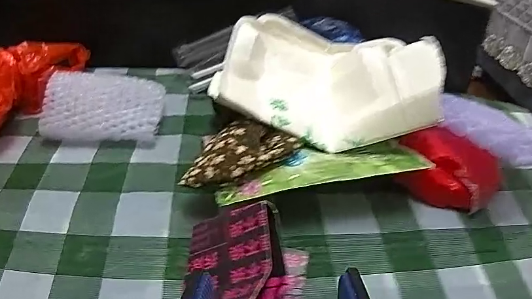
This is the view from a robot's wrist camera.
1. Tell which is farther away: the brown flowered pouch at (238, 151) or the item at (336, 92).
the item at (336, 92)
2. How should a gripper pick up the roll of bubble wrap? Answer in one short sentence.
Grip it gently around its sides so the bubbles don't get crushed.
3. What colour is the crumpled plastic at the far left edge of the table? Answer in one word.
Red
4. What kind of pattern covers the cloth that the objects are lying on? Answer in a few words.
Green and white checks
5. Distance of the green foil wrapper at (330, 171) from the lens?
209 mm
